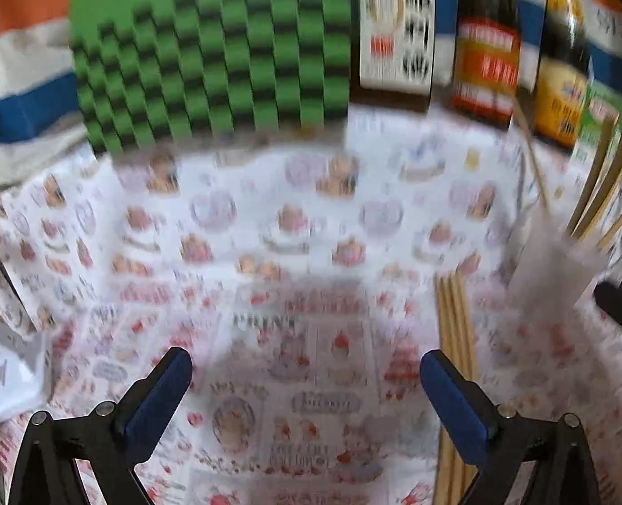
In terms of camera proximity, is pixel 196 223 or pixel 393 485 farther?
pixel 196 223

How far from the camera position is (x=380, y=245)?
0.757 ft

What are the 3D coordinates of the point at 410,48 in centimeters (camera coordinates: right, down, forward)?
(7.3, -15.2, 15.2)

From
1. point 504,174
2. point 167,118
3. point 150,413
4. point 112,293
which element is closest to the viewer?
point 150,413

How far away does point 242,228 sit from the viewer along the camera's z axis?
0.690ft

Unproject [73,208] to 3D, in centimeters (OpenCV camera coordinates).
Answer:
(-21.4, -4.5, 17.9)

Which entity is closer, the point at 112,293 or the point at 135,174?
the point at 135,174

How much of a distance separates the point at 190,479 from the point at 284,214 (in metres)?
0.19

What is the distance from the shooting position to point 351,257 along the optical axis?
0.779 feet

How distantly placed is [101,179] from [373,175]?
0.21 metres

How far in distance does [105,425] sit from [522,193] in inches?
12.29

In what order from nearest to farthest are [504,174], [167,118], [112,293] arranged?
[167,118] < [504,174] < [112,293]

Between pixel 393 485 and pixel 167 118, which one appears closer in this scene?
pixel 393 485

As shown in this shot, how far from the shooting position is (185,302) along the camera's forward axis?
223 millimetres

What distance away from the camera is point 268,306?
223mm

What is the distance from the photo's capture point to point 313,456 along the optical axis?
12.7 cm

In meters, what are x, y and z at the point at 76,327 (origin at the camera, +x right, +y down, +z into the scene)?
(-0.258, 0.077, 0.213)

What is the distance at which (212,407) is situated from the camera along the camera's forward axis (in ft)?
0.49

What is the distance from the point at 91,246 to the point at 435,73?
357 millimetres

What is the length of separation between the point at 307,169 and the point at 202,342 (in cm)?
14.9

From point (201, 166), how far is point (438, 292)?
8.75 inches

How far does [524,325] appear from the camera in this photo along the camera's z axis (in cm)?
19.7

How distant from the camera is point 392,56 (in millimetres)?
158
